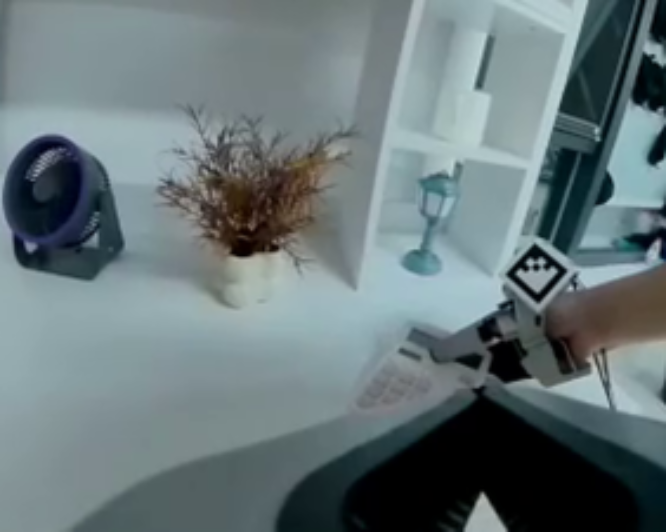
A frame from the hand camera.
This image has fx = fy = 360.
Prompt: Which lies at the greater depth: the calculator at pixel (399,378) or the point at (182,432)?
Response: calculator at pixel (399,378)

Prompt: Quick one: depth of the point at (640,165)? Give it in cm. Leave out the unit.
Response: 140.9

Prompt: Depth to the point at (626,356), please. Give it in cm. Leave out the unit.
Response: 150.6

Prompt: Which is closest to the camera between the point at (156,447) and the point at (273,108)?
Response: point at (156,447)

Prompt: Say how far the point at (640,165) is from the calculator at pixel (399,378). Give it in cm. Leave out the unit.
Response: 196.2

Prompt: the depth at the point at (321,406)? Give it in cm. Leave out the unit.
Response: 39.1

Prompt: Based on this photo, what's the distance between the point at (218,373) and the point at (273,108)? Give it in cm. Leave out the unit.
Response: 49.5

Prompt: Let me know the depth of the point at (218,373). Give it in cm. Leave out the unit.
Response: 42.1

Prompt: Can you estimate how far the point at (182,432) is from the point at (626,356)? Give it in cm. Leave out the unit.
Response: 208.1

